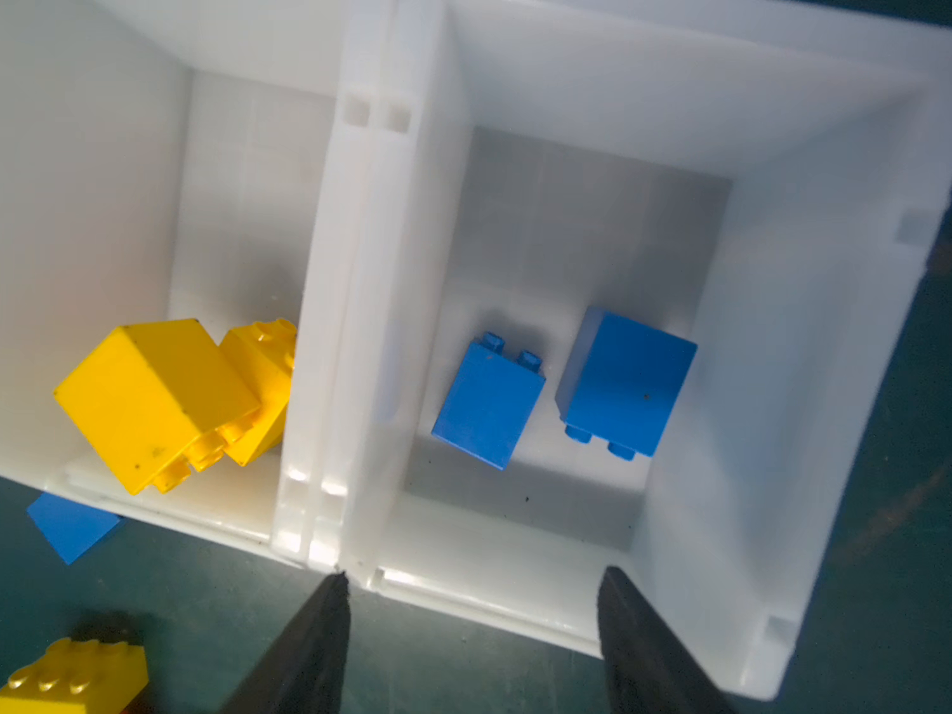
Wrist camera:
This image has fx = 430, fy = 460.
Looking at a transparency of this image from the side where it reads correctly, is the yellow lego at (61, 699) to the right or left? left
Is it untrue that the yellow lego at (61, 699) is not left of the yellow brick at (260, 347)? yes
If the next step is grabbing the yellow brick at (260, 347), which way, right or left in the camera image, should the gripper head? left
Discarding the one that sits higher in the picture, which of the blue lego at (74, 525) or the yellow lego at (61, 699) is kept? the yellow lego
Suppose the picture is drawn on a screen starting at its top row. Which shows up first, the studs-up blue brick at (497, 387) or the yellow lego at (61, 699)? the studs-up blue brick
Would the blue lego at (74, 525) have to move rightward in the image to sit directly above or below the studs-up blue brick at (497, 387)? yes
